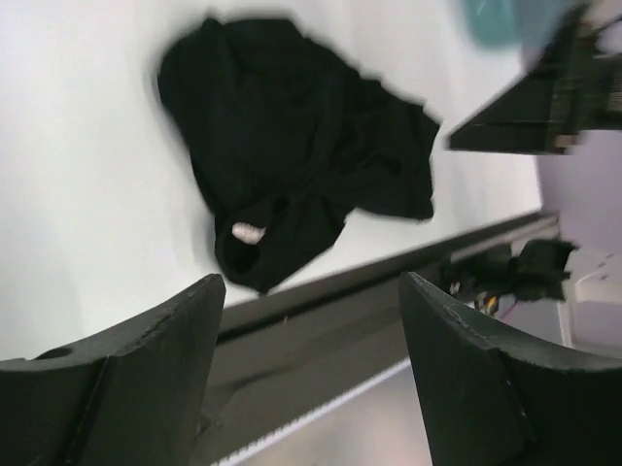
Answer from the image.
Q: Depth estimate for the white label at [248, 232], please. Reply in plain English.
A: Measured from the camera, the white label at [248, 232] is 40.3cm away.
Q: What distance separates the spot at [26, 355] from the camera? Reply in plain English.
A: The picture puts the spot at [26, 355] at a depth of 31.0cm.
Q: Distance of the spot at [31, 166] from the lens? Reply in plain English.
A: The picture puts the spot at [31, 166] at a depth of 31.4cm.
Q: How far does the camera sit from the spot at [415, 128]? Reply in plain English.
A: The z-distance from the camera to the spot at [415, 128] is 57.7cm.
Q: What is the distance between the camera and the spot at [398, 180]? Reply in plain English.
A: Judging by eye, the spot at [398, 180] is 51.3cm from the camera.
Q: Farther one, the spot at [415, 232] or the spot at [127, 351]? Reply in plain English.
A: From the camera's viewpoint, the farther of the spot at [415, 232] and the spot at [127, 351] is the spot at [415, 232].
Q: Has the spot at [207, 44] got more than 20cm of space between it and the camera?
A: yep
